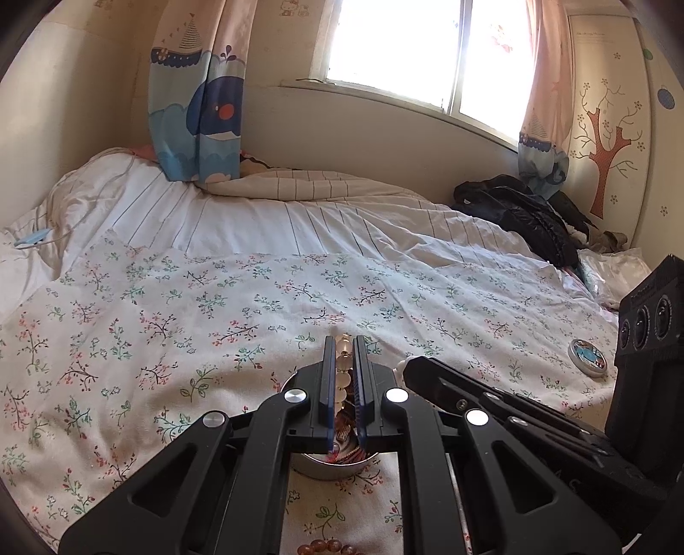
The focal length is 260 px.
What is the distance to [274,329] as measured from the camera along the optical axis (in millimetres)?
295

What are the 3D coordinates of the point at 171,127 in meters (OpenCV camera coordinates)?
(-0.506, -0.452, 0.575)

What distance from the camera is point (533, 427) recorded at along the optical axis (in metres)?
0.062

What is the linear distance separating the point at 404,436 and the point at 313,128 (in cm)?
102.4

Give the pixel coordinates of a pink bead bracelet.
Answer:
(343, 367)

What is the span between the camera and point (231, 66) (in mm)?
594

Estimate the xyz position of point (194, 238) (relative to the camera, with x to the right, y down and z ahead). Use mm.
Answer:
(-317, -86, 508)

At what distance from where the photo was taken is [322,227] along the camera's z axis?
24.34 inches

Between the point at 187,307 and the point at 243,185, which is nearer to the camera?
the point at 187,307

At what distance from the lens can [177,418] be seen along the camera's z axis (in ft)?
0.577

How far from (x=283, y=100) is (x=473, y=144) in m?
0.858

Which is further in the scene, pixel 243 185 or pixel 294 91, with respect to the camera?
pixel 294 91

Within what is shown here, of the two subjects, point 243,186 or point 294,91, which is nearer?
point 243,186

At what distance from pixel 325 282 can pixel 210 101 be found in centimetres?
69.8

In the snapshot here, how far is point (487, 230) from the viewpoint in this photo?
0.741 m

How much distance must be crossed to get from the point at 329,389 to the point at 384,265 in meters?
0.464

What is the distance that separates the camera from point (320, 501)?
15.2 cm

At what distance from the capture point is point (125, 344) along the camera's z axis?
23.2cm
